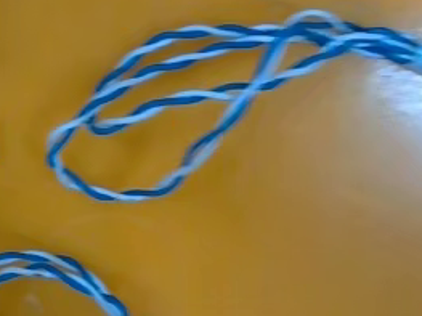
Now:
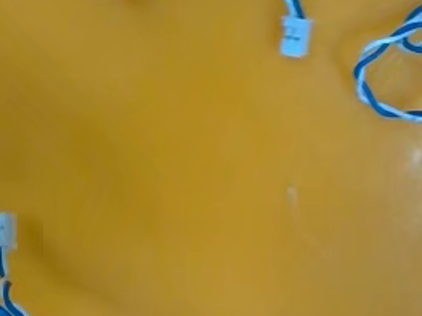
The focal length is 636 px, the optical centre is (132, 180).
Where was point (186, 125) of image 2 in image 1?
out of view
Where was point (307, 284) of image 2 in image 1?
out of view
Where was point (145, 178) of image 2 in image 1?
out of view
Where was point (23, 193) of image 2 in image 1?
out of view
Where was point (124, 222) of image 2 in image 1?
out of view
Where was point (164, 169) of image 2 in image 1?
out of view
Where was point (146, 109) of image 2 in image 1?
out of view
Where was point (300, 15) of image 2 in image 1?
out of view
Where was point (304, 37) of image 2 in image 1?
out of view
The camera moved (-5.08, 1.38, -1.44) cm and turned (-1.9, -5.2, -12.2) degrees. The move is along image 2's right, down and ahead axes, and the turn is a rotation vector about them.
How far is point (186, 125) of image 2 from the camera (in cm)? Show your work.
Same point in image 1: out of view, so can't triangulate
Estimated depth ≈ 14.6 cm
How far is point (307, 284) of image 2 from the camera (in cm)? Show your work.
Same point in image 1: out of view, so can't triangulate
Estimated depth ≈ 15.6 cm
